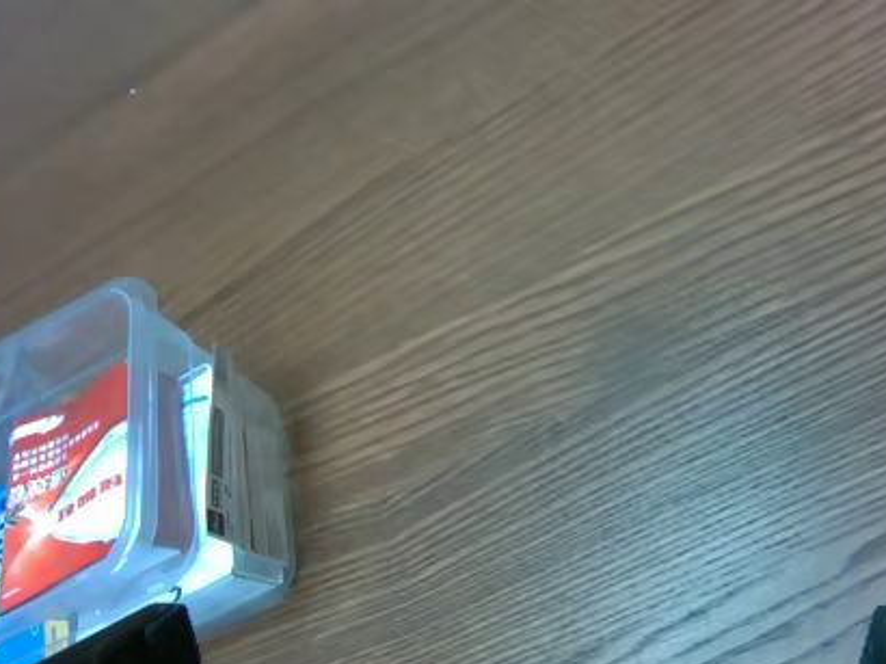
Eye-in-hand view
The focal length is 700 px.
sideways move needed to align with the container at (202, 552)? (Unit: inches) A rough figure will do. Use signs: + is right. -5
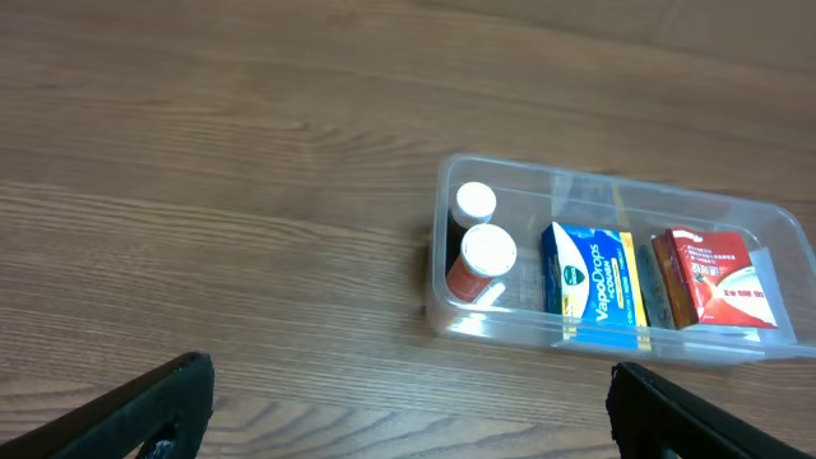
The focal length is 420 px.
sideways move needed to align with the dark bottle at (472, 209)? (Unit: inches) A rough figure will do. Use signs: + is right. 2
